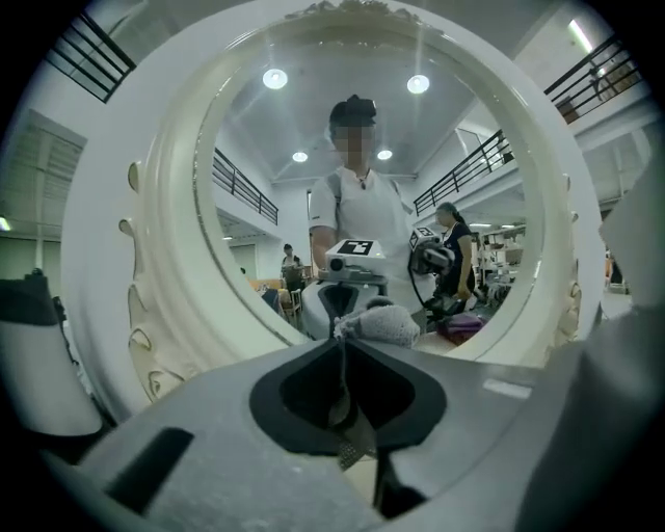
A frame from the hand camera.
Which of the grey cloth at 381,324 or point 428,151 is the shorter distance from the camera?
Closer: the grey cloth at 381,324
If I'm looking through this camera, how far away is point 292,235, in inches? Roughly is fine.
Close to 236 inches.
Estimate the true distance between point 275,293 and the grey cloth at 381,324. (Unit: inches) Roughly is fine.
It's about 84 inches.
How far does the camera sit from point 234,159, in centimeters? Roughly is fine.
The depth is 316 centimeters.
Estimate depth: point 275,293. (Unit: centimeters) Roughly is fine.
Around 202 centimeters.
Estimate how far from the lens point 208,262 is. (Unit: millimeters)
99 millimeters, roughly.
